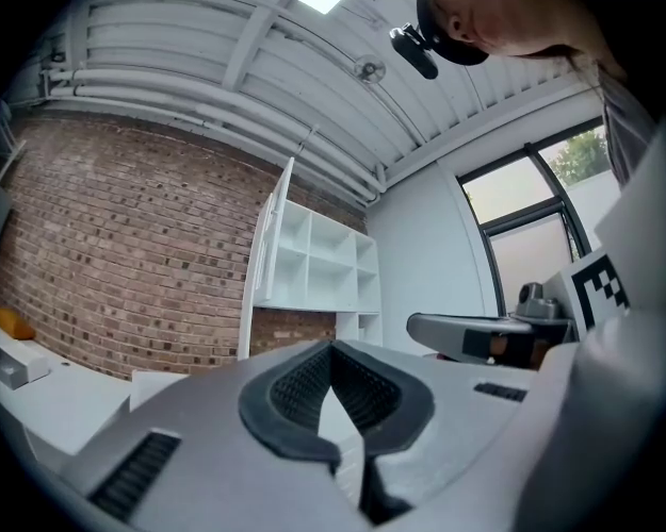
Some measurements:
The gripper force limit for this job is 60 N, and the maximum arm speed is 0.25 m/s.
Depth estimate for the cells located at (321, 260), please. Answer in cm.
105.9 centimeters
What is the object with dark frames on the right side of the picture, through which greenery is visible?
It is a window with dark frames.
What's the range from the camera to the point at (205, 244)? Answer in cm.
84.1 centimeters
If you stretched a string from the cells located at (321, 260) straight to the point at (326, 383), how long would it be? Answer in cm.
97.3 centimeters
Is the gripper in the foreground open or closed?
Partly open
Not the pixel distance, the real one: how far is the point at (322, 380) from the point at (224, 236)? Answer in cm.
113.1 centimeters
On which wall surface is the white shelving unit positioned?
Against the brick wall
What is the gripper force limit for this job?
60 N
